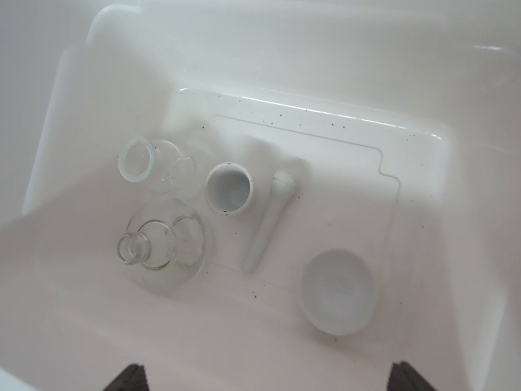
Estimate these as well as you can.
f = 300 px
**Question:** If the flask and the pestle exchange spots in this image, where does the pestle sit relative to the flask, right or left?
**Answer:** left

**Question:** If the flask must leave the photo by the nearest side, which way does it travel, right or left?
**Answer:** left

